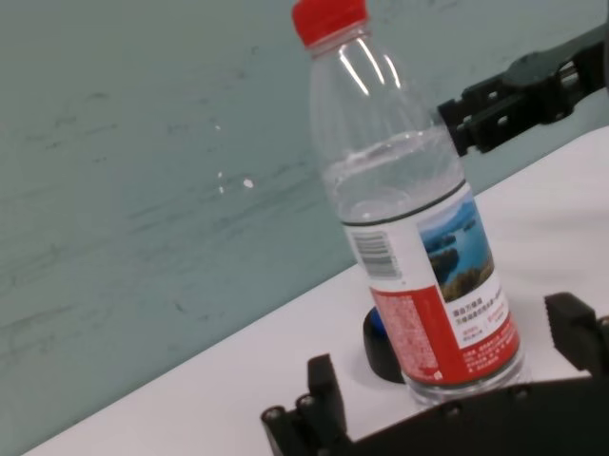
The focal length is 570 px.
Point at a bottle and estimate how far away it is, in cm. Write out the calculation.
Position in the image: (398, 190)
Endpoints: (339, 218), (462, 170)
Apparent size = √((462 - 339)² + (218 - 170)²) = 132 px
Actual size ≈ 6.1 cm
Depth = focal length · actual size / apparent size = 570 · 6.1 / 132 = 26.3 cm
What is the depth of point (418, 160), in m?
0.252
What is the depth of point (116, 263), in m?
0.496
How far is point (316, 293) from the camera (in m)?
0.568
